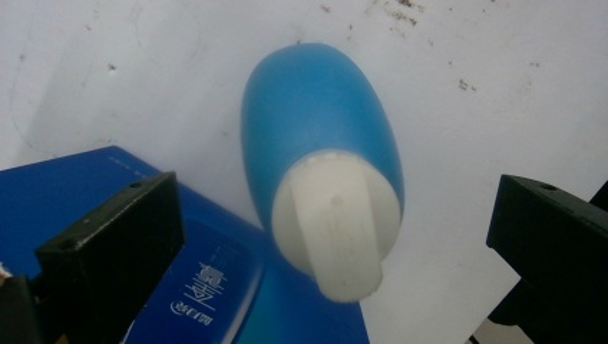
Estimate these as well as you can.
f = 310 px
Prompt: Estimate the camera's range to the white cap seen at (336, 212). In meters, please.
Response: about 0.07 m

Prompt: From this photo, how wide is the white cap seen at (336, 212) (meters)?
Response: about 0.03 m

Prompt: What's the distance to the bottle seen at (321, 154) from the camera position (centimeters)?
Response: about 8 cm

